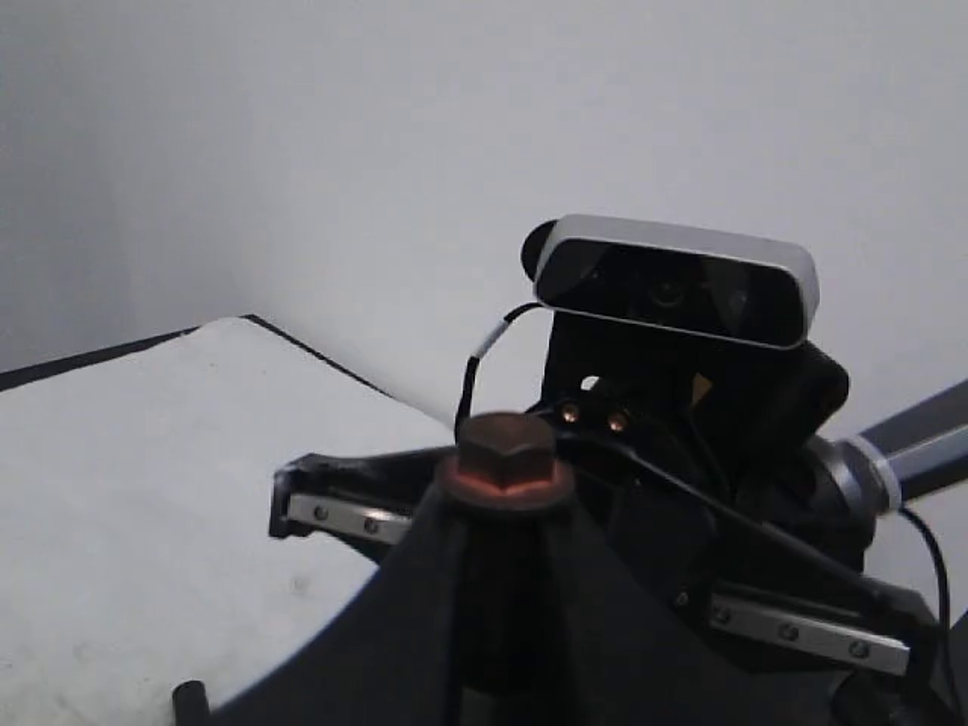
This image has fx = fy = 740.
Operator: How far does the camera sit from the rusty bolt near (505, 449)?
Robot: 4 inches.
